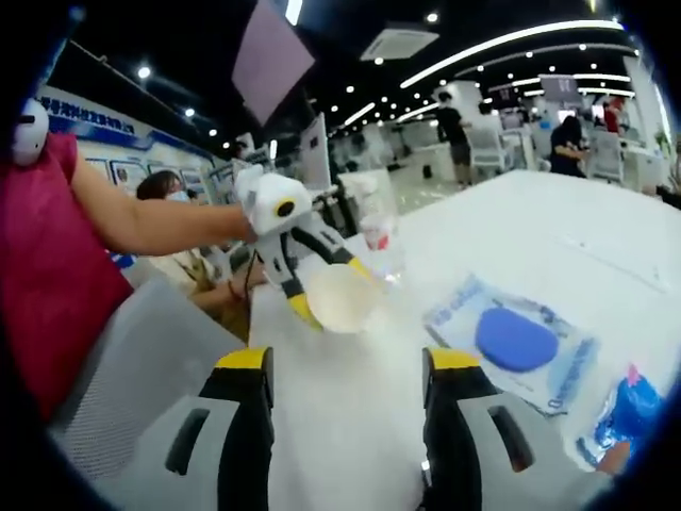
Operator: Would a depth camera at this viewpoint give the bottle @ [377, 215] a lesser depth reading than the white paper cup?
(a) no
(b) yes
Robot: a
Operator: A time-of-flight sensor at the camera times light round trips. Which gives the longer round trip: the white paper cup or the bottle @ [377, 215]?
(a) the white paper cup
(b) the bottle
Robot: b
